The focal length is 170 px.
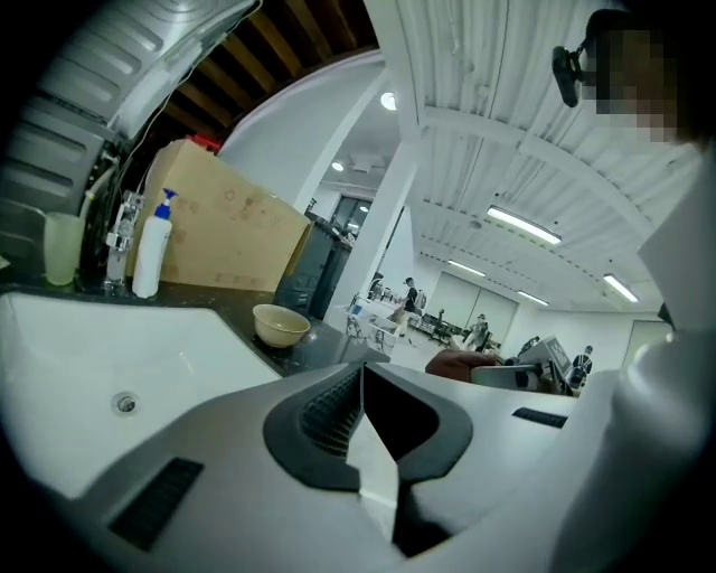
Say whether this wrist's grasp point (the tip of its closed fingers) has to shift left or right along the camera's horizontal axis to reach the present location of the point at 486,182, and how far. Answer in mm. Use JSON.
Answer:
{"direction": "right", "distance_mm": 1782}

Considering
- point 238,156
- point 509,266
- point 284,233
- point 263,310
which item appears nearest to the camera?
point 263,310

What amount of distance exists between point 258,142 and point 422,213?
334.1 cm

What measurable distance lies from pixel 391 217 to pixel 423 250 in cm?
315.0

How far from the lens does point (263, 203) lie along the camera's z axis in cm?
45.4

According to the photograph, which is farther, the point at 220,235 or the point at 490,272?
the point at 490,272

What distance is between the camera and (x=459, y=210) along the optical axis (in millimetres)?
2837

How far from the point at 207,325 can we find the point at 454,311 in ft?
15.88

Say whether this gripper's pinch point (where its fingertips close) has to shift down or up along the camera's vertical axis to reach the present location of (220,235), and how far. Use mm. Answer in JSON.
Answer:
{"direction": "up", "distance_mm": 185}

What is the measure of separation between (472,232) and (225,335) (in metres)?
4.22

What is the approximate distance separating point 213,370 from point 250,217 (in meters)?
0.43

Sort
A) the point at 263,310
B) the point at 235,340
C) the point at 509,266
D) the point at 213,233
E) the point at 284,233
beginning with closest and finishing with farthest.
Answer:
the point at 235,340
the point at 263,310
the point at 213,233
the point at 284,233
the point at 509,266

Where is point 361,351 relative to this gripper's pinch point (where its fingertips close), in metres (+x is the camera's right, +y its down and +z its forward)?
(0.002, 0.136, 0.333)

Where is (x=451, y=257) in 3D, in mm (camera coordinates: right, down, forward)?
(2430, -655, 4070)

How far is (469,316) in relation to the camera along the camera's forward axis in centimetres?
398.3

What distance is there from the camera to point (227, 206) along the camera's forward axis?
14.32 inches

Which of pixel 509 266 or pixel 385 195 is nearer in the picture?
pixel 385 195

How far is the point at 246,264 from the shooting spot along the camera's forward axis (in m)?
0.51

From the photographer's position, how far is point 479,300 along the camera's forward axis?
3.98 m

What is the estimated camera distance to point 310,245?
3.948ft

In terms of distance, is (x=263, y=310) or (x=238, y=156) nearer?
(x=263, y=310)

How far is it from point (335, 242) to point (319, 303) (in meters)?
0.68

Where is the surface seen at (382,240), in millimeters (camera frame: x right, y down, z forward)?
(220, -400, 1535)

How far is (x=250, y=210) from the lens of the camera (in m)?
0.43

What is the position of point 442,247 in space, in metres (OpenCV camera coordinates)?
(2.229, -0.933, 4.167)

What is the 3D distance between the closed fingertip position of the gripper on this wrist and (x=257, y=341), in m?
0.28

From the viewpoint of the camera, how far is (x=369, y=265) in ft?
5.06
